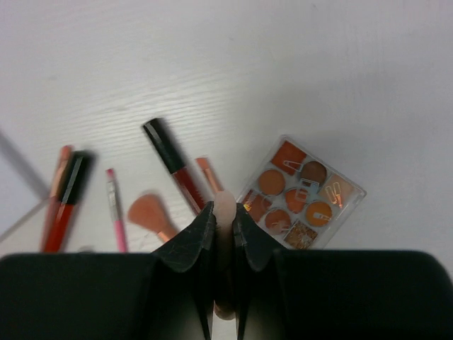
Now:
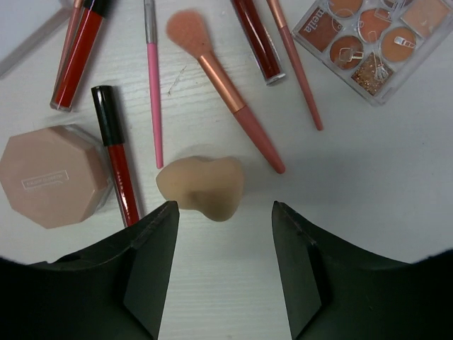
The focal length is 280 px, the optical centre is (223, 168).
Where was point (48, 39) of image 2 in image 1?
[29, 218]
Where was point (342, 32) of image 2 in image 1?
[272, 206]
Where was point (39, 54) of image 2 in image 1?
[22, 229]
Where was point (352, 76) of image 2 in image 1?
[285, 238]
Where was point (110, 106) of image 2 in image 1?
hidden
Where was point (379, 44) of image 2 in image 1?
[302, 214]
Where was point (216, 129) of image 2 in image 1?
hidden
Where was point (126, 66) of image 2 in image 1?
[97, 235]
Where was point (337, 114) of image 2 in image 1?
hidden
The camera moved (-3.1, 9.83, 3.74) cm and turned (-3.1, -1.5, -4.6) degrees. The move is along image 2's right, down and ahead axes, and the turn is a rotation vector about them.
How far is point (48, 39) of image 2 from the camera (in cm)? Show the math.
Same point in image 1: (29, 218)
Lens distortion: small
Without the rotation = (29, 218) rotated by (3.1, 1.5, 4.6) degrees = (38, 187)
Disparity in y = 187 - 39 = 148 px
Pixels from centre = 187 - 168 = 19 px
Depth = (focal length * move down - pixels from centre * move ahead) / disparity = (280 * 9.83 - 19 * 3.74) / 148 = (2752.4 - 71.06) / 148 = 2681.34 / 148 = 18.1 cm
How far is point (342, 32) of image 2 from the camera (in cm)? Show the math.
Same point in image 1: (272, 206)
Lens distortion: small
Without the rotation = (272, 206) rotated by (3.1, 1.5, 4.6) degrees = (277, 195)
Disparity in y = 195 - 32 = 163 px
Pixels from centre = 195 - 168 = 27 px
Depth = (focal length * move down - pixels from centre * move ahead) / disparity = (280 * 9.83 - 27 * 3.74) / 163 = (2752.4 - 100.98) / 163 = 2651.42 / 163 = 16.3 cm
